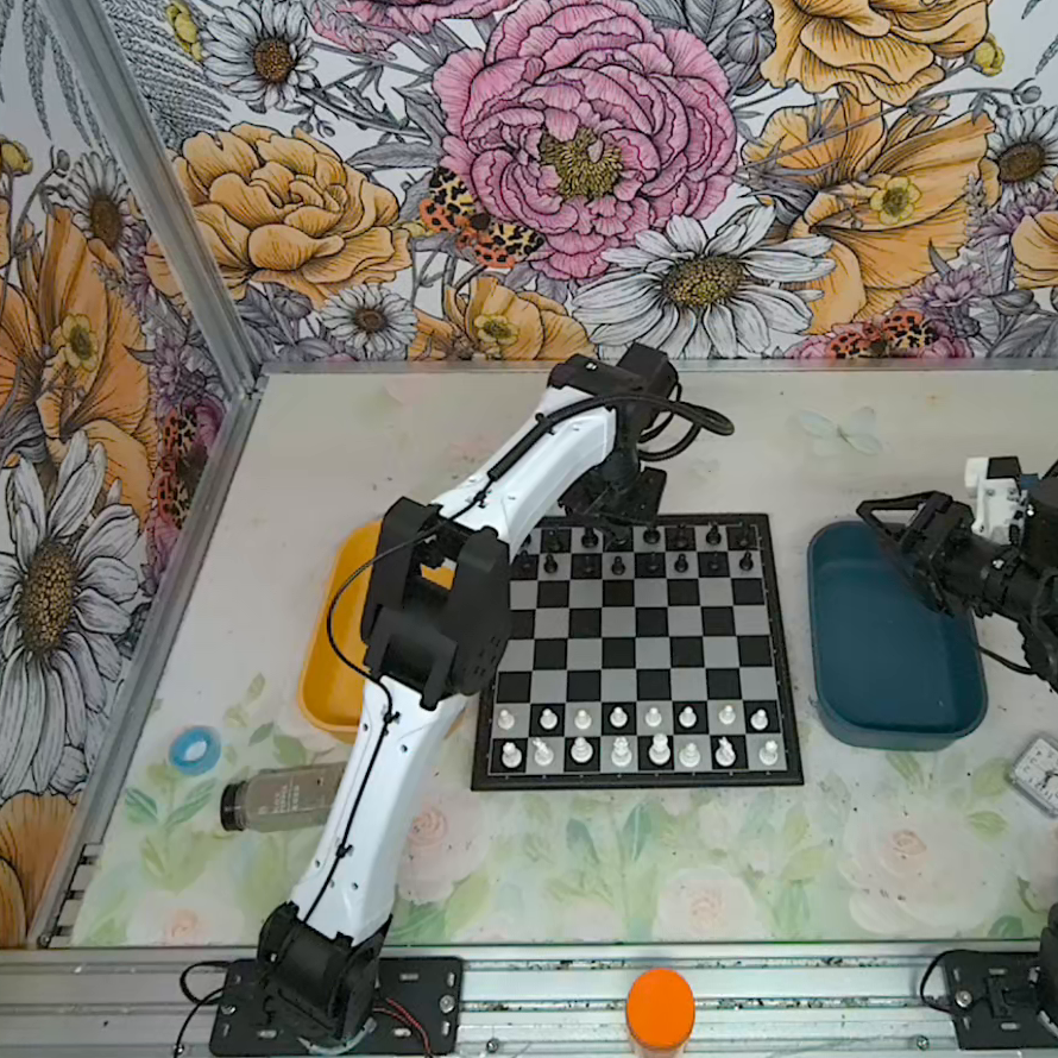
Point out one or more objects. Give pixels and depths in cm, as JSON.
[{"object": "small blue tape ring", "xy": [195, 750], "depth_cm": 89.0}, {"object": "orange round button", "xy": [660, 1007], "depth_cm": 67.0}, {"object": "aluminium front rail", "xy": [80, 1008], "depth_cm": 76.9}, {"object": "teal plastic tray", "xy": [898, 667], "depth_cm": 93.0}, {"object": "small white square clock", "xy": [1046, 773], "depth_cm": 86.3}, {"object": "black white chessboard", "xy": [633, 650], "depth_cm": 94.7}]
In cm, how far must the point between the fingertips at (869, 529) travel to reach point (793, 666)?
18.0
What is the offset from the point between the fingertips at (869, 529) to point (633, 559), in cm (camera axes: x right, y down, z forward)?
-22.9, 4.6, 14.6
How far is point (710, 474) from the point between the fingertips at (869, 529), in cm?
28.9
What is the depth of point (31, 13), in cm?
84.7
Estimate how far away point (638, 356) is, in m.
0.873
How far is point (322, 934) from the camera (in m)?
0.653
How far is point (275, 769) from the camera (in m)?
0.884
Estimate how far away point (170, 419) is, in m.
1.097
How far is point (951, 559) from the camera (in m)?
0.779
